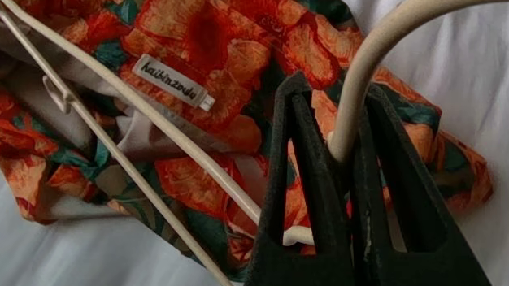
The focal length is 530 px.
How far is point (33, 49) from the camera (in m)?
0.34
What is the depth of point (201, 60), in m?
0.37
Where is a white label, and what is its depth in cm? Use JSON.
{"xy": [152, 70], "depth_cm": 36.5}
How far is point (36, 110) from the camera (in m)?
0.38
